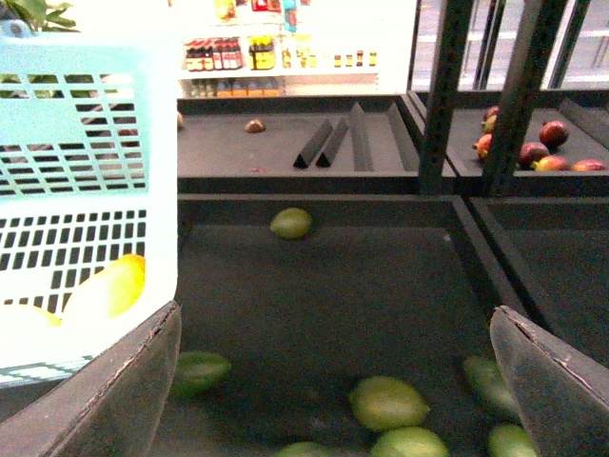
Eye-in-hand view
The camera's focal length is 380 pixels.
Input: Camera-to-spot at 45,115 range in cm? Round it.
Output: 35
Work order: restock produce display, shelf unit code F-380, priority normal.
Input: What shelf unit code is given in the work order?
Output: F-380
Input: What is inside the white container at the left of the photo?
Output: Yellow mango-like fruits are inside the white container.
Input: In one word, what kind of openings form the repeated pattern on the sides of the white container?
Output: Slots
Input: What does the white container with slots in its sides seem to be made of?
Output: It seems to be made of plastic.
